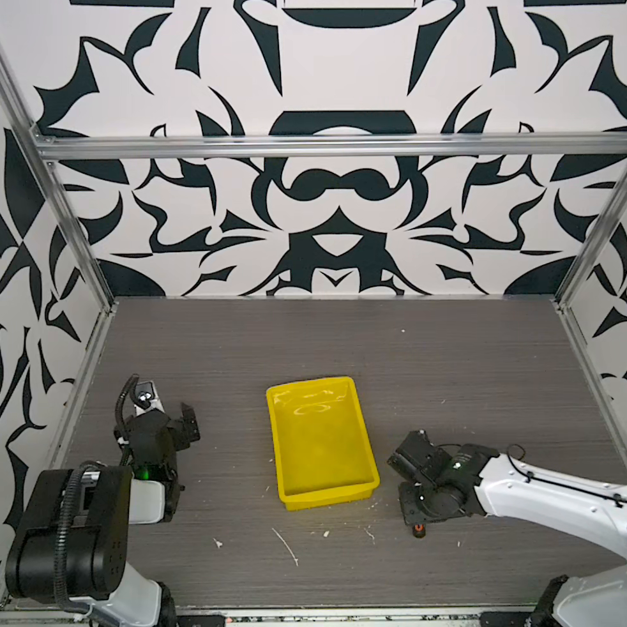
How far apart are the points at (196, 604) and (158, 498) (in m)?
0.24
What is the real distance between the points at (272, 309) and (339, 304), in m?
0.18
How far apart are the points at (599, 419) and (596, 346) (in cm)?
23.1
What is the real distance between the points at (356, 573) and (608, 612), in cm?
38.6
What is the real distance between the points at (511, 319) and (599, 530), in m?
0.83
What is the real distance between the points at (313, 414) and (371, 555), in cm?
30.0
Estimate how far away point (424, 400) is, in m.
1.04
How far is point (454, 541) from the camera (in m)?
0.85
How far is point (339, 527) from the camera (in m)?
0.87
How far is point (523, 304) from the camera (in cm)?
124.1
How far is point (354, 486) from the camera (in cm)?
85.1
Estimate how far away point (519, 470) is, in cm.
57.3
